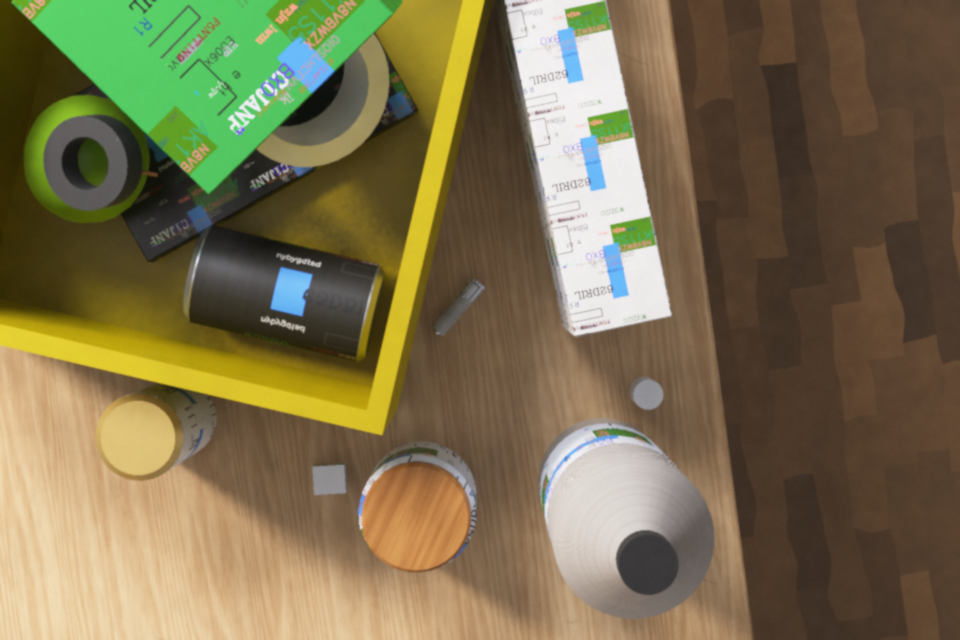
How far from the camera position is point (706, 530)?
0.881 m

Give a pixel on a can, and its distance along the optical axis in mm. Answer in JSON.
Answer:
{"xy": [283, 293], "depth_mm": 1050}

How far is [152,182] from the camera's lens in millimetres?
1092

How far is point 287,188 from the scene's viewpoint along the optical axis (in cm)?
111.4

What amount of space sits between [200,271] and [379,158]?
150 mm

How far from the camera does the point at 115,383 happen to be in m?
1.121

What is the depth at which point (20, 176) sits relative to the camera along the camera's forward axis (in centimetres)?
111.3

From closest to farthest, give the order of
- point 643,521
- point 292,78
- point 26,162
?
1. point 643,521
2. point 292,78
3. point 26,162

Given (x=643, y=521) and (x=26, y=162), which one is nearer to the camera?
(x=643, y=521)

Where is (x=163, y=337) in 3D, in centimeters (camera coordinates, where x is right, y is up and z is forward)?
(-21.5, -1.2, 111.2)

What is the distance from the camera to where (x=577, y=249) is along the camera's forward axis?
964 mm

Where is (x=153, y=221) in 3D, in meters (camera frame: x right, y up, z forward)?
(-0.218, 0.066, 1.093)

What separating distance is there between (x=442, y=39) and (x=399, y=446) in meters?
0.278

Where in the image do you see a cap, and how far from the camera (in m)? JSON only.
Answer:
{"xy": [646, 393], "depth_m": 1.090}

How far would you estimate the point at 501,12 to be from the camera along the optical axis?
1.035 meters

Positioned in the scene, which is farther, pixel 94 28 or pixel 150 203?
pixel 150 203

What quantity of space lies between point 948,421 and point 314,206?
41.33 inches

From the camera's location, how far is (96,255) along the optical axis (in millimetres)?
1115

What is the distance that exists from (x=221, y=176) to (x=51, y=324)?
0.148 meters
